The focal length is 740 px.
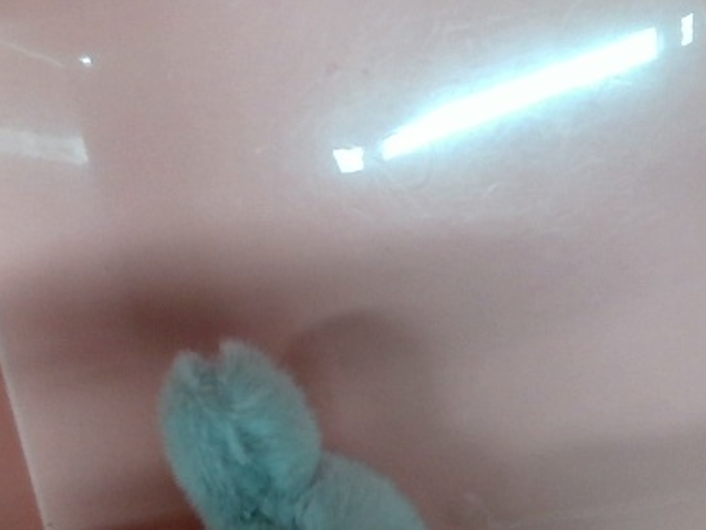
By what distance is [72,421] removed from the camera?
7.14 inches

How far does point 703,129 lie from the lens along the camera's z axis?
16.7 centimetres

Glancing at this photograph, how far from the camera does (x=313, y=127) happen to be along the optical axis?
0.560 feet

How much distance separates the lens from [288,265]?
0.573 feet

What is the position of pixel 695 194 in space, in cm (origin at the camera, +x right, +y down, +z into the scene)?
(7.9, -1.6, 16.9)

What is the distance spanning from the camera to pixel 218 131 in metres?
0.17

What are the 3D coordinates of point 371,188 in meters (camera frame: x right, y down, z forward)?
(0.004, -0.017, 0.172)

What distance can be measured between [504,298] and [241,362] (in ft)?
0.21

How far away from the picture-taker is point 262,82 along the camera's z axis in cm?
17.0

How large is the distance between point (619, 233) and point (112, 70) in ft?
0.40

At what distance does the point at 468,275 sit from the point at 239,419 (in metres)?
0.06

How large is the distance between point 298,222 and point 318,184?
0.033 feet

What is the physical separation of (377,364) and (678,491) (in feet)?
0.27

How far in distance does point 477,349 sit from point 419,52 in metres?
0.07

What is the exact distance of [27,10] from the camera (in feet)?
0.56

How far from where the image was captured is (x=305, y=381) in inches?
6.98

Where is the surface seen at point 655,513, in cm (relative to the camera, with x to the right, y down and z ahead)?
(7.6, 6.2, 17.8)

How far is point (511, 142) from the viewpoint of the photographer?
0.17 metres
